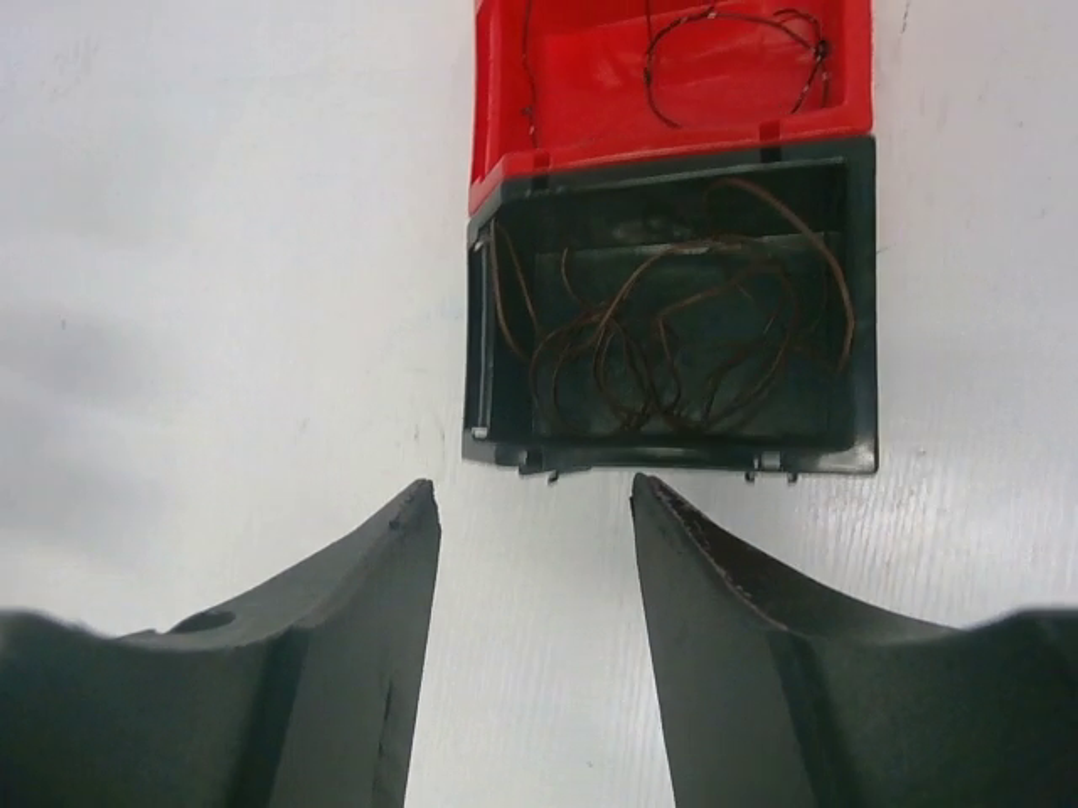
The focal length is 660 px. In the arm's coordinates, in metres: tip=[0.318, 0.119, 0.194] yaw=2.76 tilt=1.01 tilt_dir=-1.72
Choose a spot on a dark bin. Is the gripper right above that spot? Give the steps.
Dark bin: pixel (859, 303)
Going straight down, the gripper lands at: (664, 478)
Offset right in the picture ≈ 0.081 m
Offset up in the picture ≈ 0.062 m
Picture right, in the arm's axes = (cos(yaw), sin(yaw)) = (cos(2.76), sin(2.76)) = (-0.928, 0.372)
Picture up, in the arm's axes = (-sin(yaw), cos(yaw)) = (-0.372, -0.928)
Move = offset right * picture right + offset up * picture up = 0.081 * (-0.928, 0.372) + 0.062 * (-0.372, -0.928) = (-0.098, -0.027) m
New position = tip + move = (0.318, 0.119) + (-0.098, -0.027) = (0.220, 0.092) m
Length of the move = sqrt((-0.098)^2 + (-0.027)^2) = 0.102 m
Lined up (within 0.02 m)? 0.102 >= 0.02, so no
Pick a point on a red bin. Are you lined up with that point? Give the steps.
Red bin: pixel (571, 101)
Going straight down, the gripper lands at: (664, 478)
Offset right in the picture ≈ -0.043 m
Offset up in the picture ≈ 0.197 m
Picture right, in the arm's axes = (cos(yaw), sin(yaw)) = (cos(2.76), sin(2.76)) = (-0.928, 0.372)
Picture up, in the arm's axes = (-sin(yaw), cos(yaw)) = (-0.372, -0.928)
Move = offset right * picture right + offset up * picture up = -0.043 * (-0.928, 0.372) + 0.197 * (-0.372, -0.928) = (-0.033, -0.199) m
New position = tip + move = (0.318, 0.119) + (-0.033, -0.199) = (0.285, -0.080) m
Length of the move = sqrt((-0.033)^2 + (-0.199)^2) = 0.202 m
Lined up (within 0.02 m)? 0.202 >= 0.02, so no
